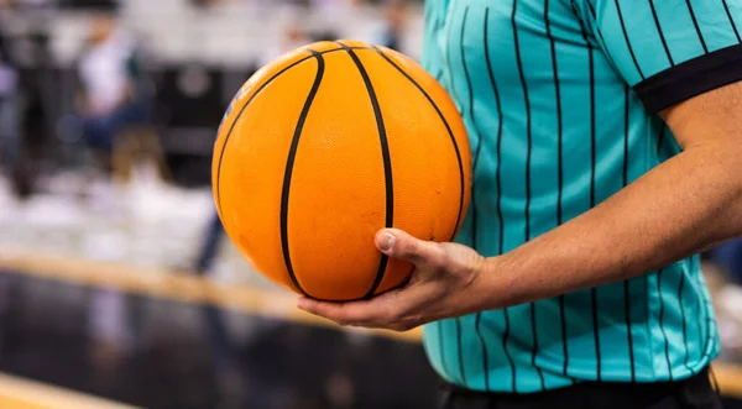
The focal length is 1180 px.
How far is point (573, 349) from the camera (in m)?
1.13
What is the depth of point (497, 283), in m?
1.02
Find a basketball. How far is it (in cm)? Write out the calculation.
Position in the image: (339, 167)
Opposite edges: (240, 251), (438, 83)
Apparent size = √((438 - 240)² + (251 - 83)²) = 260 px
Real size ≈ 23.7 cm
Depth = focal length · real size / apparent size = 1180 · 23.7 / 260 = 107.6 cm
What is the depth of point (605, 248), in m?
1.00
